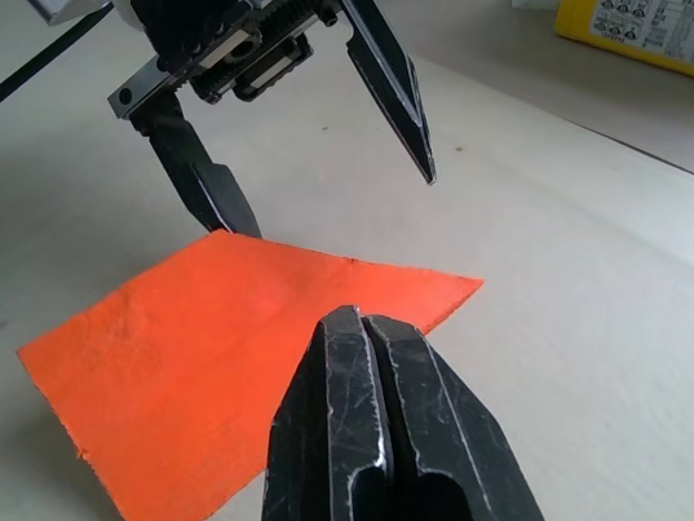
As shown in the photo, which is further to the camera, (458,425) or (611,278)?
(611,278)

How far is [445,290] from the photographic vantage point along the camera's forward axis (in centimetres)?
19.6

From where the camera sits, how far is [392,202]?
0.783 feet

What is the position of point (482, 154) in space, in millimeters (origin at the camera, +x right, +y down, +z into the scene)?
(69, -54, 260)

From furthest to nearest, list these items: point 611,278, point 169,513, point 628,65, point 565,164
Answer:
point 628,65 > point 565,164 > point 611,278 > point 169,513

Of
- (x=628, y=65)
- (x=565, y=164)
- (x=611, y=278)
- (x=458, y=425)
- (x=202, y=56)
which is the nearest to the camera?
(x=458, y=425)

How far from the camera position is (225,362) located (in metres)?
0.161

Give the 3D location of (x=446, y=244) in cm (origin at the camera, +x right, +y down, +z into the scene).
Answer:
(4.2, -0.6, 21.8)

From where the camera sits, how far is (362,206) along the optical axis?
0.237 metres

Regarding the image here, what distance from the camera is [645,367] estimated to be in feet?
0.577

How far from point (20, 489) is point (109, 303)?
0.065 metres

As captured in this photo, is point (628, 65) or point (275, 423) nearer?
point (275, 423)

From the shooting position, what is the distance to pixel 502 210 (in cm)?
23.2

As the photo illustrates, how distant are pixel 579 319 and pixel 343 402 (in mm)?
152

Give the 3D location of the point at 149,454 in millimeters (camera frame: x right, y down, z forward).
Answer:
(-56, 55, 141)

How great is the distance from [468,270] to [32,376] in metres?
0.159

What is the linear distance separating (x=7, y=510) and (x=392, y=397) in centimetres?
14.8

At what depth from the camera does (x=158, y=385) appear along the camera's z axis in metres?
0.150

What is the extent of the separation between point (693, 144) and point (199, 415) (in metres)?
0.264

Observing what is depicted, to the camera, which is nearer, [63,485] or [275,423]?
[275,423]

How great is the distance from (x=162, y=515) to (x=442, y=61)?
29.3cm

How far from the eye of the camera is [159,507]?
13.6 cm

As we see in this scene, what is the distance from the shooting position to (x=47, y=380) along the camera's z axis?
14.6 centimetres
